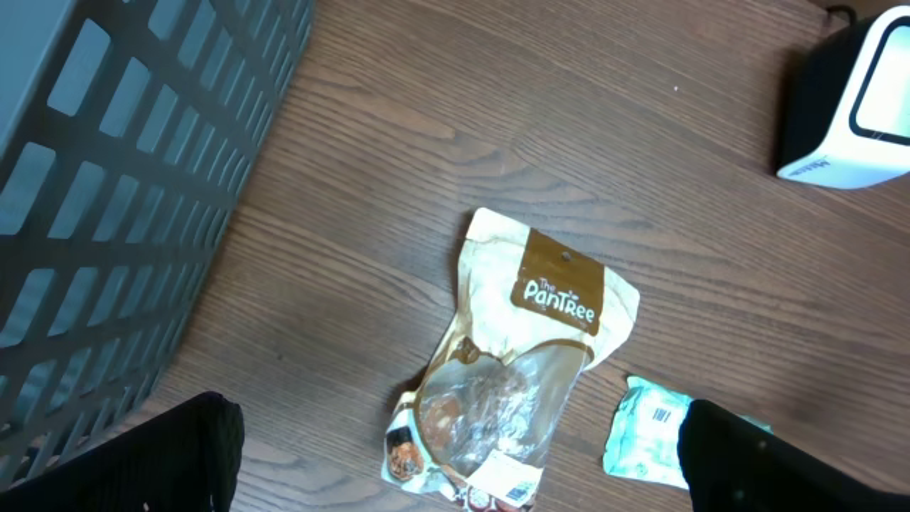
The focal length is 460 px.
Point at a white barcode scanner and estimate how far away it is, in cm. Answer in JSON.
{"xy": [845, 141], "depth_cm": 35.5}
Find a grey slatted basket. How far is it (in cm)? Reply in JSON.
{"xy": [144, 80], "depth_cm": 16.1}
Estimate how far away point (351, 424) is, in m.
0.359
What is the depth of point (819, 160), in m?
0.370
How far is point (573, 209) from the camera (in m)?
0.389
